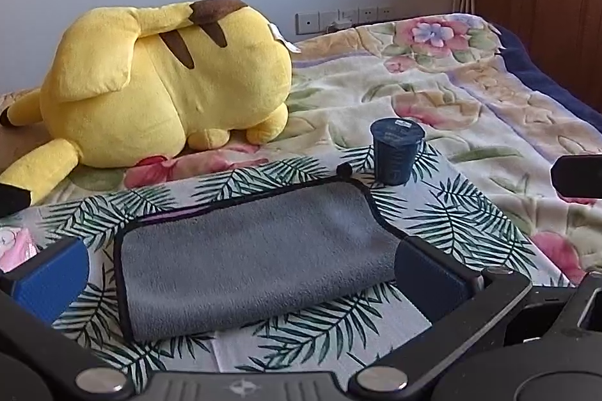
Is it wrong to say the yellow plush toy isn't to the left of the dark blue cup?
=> Yes.
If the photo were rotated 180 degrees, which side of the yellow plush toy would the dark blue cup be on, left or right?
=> Left.
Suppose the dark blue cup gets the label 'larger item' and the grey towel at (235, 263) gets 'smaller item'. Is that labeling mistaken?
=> Yes.
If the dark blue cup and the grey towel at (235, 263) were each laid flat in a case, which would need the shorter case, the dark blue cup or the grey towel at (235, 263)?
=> The dark blue cup.
